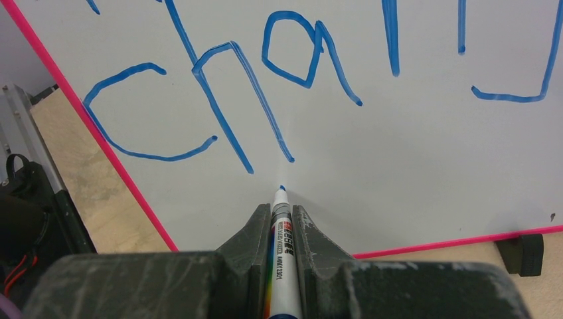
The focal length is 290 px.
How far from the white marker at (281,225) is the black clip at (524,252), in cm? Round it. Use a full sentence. A string stretched from the black clip at (524,252) to the white marker at (281,225) would measure 19 cm.
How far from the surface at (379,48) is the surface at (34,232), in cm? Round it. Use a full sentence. A string stretched from the surface at (34,232) to the surface at (379,48) would measure 37 cm.
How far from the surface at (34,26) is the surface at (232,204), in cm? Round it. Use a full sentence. A string stretched from the surface at (232,204) to the surface at (34,26) would measure 14 cm.
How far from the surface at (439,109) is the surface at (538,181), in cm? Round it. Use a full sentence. A string stretched from the surface at (538,181) to the surface at (439,109) would measure 9 cm.
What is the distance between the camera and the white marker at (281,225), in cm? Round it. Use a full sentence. The camera sees the white marker at (281,225) at a depth of 11 cm.
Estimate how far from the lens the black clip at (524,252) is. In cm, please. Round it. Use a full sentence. The black clip at (524,252) has a depth from the camera of 19 cm.
